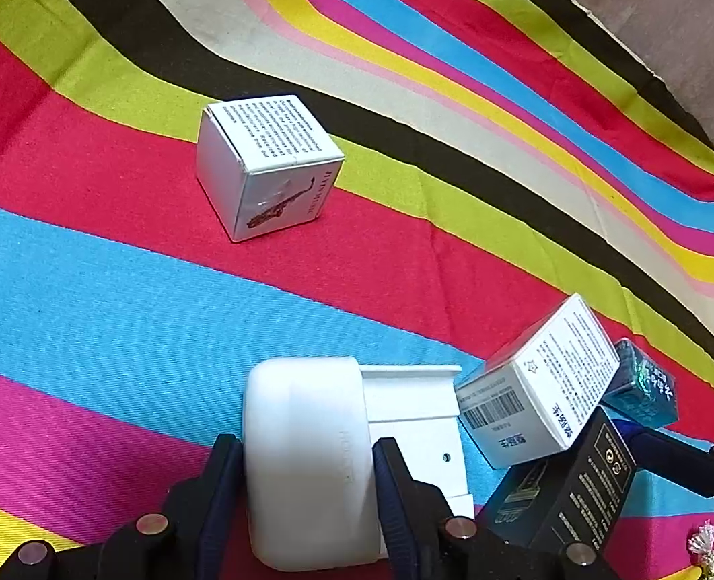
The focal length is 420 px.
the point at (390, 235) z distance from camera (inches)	7.4
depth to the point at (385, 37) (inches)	13.0
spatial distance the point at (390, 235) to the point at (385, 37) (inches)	9.9
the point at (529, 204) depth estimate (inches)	10.3
